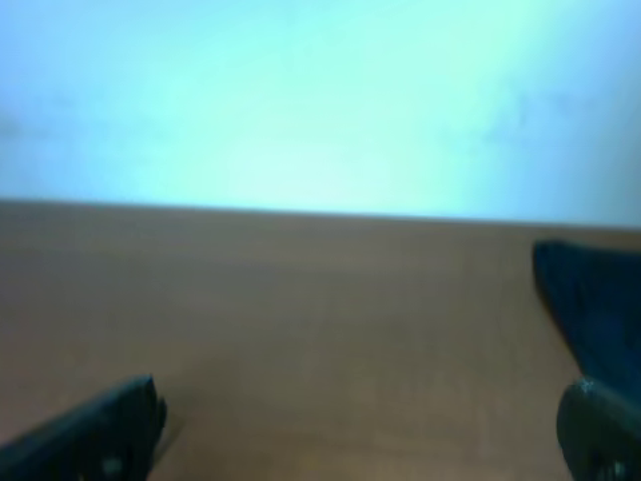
the pale wall at <337, 106> distance from lens ... 0.616 metres.
pixel <234, 294>–the pale wall at <337, 106> distance ... 0.297 metres.
pixel <529, 422> ↔ pixel <522, 146> distance ... 0.383 metres.
lens-to-pixel <235, 74> distance ... 0.624 metres.
